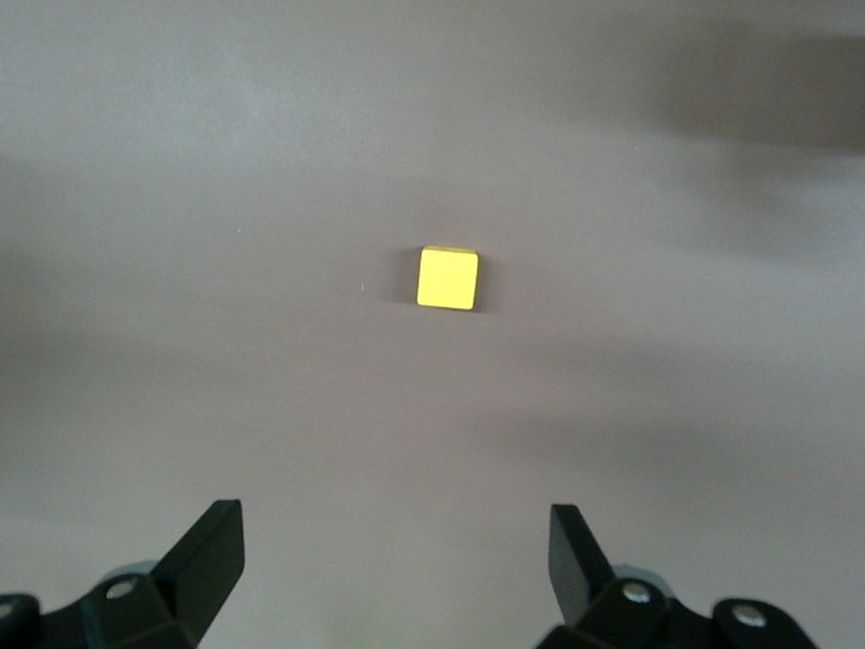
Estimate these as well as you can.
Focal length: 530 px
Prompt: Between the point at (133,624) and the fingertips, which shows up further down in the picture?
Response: the point at (133,624)

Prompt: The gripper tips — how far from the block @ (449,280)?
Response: 31.4cm

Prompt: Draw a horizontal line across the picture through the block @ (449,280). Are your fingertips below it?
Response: yes

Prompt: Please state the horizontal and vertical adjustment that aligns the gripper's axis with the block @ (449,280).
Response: right by 2.5cm, up by 6.5cm

